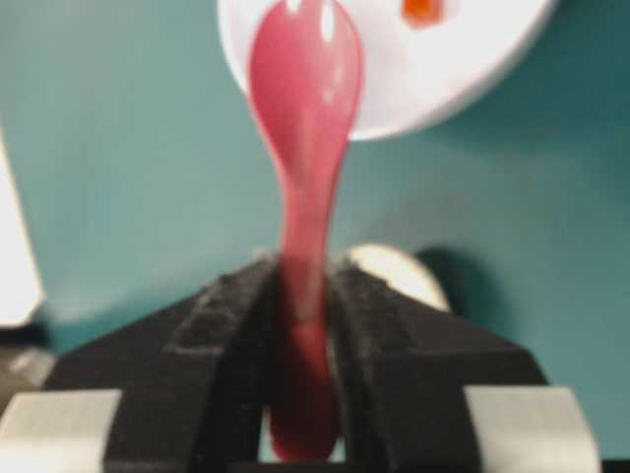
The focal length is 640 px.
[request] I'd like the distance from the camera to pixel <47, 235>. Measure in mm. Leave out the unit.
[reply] 468
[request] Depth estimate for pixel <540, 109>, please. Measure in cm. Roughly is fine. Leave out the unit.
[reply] 27
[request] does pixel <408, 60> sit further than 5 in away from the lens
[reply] yes
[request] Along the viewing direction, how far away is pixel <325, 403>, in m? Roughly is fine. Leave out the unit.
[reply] 0.15
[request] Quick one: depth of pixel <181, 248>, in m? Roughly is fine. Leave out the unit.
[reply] 0.39
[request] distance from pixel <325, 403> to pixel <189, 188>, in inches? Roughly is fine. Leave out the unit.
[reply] 10
